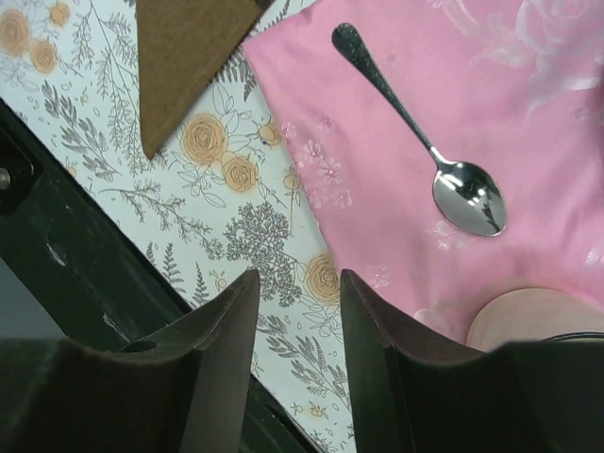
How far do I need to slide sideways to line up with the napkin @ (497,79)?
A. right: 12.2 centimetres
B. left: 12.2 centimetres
A.

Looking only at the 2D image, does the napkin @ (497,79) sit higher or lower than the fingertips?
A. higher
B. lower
A.

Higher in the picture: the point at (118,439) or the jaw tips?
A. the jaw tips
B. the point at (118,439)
A.

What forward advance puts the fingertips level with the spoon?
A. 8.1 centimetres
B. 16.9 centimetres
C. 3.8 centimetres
A.

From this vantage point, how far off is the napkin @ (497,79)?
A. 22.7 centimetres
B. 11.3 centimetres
A.

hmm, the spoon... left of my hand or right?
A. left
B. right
B.

